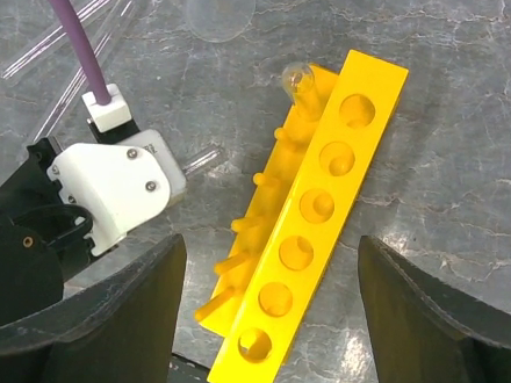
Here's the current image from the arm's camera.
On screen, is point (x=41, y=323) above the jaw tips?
no

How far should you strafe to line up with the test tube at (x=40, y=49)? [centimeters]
left: 21.5cm

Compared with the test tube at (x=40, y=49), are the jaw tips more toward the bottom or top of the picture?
bottom

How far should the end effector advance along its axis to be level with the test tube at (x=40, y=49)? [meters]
approx. 0.284m

